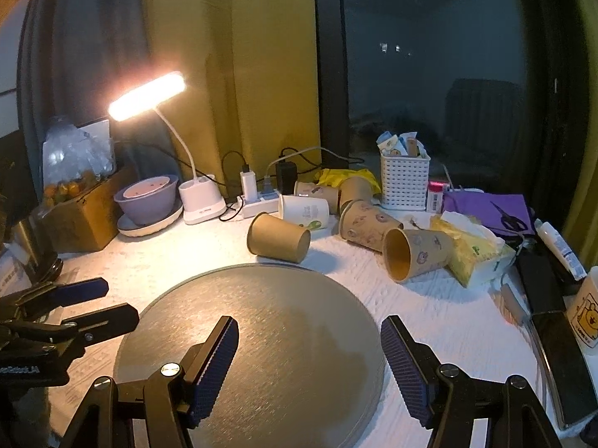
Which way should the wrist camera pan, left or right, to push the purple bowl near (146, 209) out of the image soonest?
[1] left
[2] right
[2] right

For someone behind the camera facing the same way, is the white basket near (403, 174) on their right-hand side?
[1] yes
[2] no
[1] yes

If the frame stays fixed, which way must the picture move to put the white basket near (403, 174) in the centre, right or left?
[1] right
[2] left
[2] left

